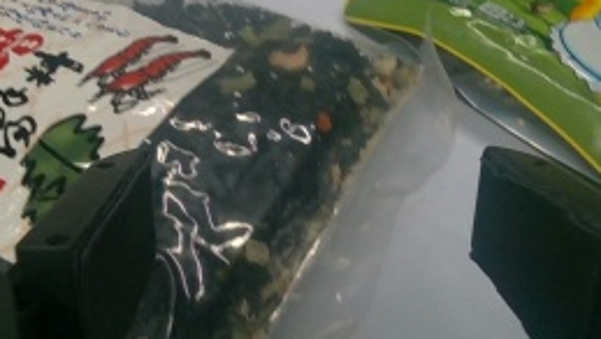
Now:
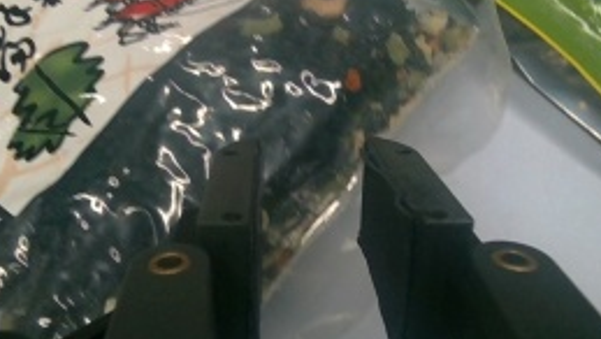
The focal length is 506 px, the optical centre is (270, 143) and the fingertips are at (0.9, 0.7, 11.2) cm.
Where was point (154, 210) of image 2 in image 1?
[168, 255]
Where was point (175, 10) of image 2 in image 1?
[159, 77]
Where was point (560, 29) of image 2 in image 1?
[490, 59]
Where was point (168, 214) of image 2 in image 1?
[179, 257]
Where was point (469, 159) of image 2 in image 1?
[432, 177]
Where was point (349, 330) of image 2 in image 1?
[350, 337]
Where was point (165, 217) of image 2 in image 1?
[177, 260]
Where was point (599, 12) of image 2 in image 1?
[520, 42]
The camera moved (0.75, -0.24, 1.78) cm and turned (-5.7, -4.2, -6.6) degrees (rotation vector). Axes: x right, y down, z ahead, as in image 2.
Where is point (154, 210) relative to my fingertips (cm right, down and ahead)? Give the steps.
In image 1: (168, 255)
Lens distortion: small
With the camera's turn undone = (168, 255) rotated by (5.7, 4.2, 6.6) degrees = (198, 192)
Disparity in x = 198 − 154 = 44 px
Pixels from centre = 198 − 270 = -72 px
Depth = (focal length × move right − pixels from centre × move ahead) ÷ disparity = (506 × 0.75 − (-72) × 1.78) ÷ 44 = (379.5 − (-128.16)) ÷ 44 = 507.66 ÷ 44 = 11.5 cm
Right of the camera = (x − centre x) × depth ÷ focal length = (154 − 270) × 11.5 ÷ 506 = -2.6 cm
Down from the camera = (y − centre y) × depth ÷ focal length = (210 − 143) × 11.5 ÷ 506 = 1.5 cm
Offset = (right, down, depth) − fingertips = (-2.6, 1.5, 11.5) − (0.9, 0.7, 11.2) = (-3.5, 0.8, 0.3) cm
Between the fingers? maybe
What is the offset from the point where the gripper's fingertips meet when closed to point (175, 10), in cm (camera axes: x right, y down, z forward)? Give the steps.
In image 1: (159, 77)
Lens distortion: small
With the camera's turn undone = (159, 77) rotated by (5.7, 4.2, 6.6) degrees = (207, 16)
Disparity in x = 207 − 175 = 32 px
Pixels from centre = 207 − 270 = -63 px
Depth = (focal length × move right − pixels from centre × move ahead) ÷ disparity = (506 × 0.75 − (-63) × 1.78) ÷ 32 = (379.5 − (-112.14)) ÷ 32 = 491.64 ÷ 32 = 15.4 cm
Right of the camera = (x − centre x) × depth ÷ focal length = (175 − 270) × 15.4 ÷ 506 = -2.9 cm
Down from the camera = (y − centre y) × depth ÷ focal length = (10 − 143) × 15.4 ÷ 506 = -4.0 cm
Offset = (right, down, depth) − fingertips = (-2.9, -4.0, 15.4) − (0.9, 0.7, 11.2) = (-3.8, -4.7, 4.2) cm
Between the fingers? no
